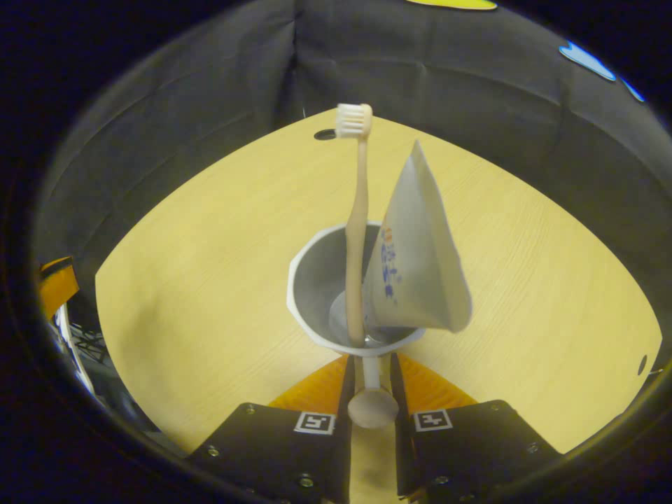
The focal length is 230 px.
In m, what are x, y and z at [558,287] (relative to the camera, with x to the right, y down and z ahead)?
(0.279, 0.050, 0.177)

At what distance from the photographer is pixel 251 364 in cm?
19.1

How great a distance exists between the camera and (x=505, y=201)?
0.874ft

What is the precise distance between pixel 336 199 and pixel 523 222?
0.28m

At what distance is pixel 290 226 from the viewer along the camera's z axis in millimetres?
279

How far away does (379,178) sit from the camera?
0.31 metres

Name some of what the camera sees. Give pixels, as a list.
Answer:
- cup (313, 280)
- tube (415, 259)
- toothbrush (357, 231)

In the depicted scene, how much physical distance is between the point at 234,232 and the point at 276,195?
0.09 metres

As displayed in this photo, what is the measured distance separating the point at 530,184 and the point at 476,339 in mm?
366

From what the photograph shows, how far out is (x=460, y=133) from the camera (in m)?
0.36

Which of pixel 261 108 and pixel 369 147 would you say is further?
pixel 261 108

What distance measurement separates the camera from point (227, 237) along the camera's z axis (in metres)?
0.28

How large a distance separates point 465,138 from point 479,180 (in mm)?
160

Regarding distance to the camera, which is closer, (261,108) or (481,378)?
(481,378)

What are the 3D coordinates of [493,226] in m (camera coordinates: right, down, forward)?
(0.206, -0.041, 0.243)

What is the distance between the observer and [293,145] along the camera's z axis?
39.6cm

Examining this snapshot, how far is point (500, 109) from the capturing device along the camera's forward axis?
251mm

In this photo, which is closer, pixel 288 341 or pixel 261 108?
pixel 288 341
